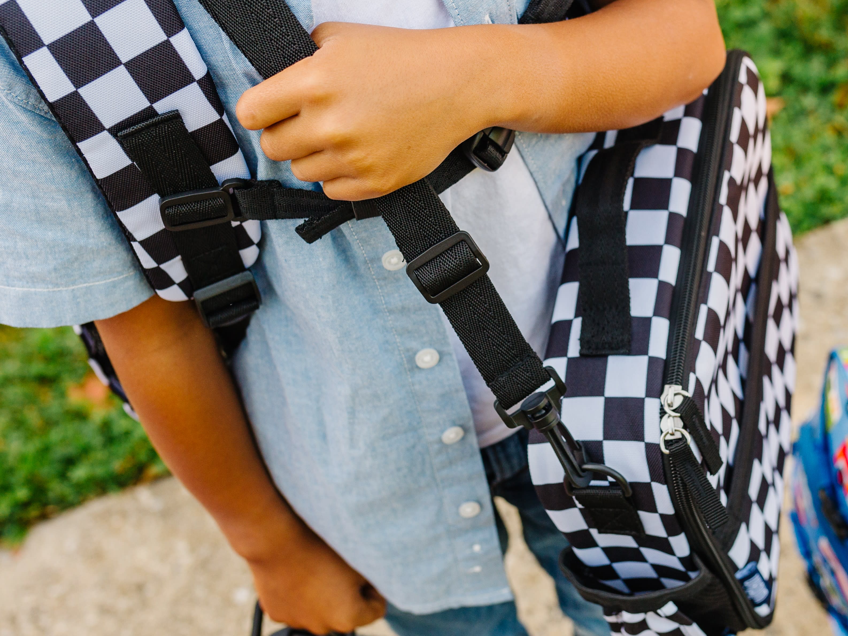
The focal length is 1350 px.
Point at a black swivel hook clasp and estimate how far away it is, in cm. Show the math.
Position in the image: (559, 434)
Endpoints: (528, 397), (627, 496)
Size in the image = √((627 - 528)² + (496 - 397)²) = 140 px
Real size ≈ 5.6 cm
Depth = focal length × real size / size in the image = 1350 × 5.6 / 140 = 54.0 cm
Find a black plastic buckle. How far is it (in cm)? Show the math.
Position in the image: (202, 198)
Endpoints: (163, 216), (249, 185)
Size in the image = √((249 - 163)² + (216 - 185)²) = 91 px
Real size ≈ 3.4 cm
Depth = focal length × real size / size in the image = 1350 × 3.4 / 91 = 50.4 cm
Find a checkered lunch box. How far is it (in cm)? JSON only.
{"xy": [675, 373], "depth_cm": 55.3}
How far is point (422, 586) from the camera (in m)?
0.632
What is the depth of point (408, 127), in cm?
48.6
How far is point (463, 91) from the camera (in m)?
0.496
